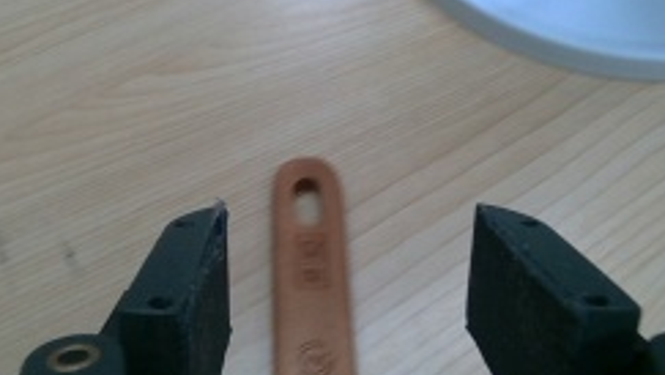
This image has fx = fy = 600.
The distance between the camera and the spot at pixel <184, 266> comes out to 0.08 m.
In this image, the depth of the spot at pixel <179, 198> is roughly 0.22 m.
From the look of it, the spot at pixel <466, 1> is 0.27 m from the camera.
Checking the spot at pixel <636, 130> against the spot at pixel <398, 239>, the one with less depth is the spot at pixel <398, 239>.
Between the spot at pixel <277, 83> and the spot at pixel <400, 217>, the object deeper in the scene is the spot at pixel <277, 83>.
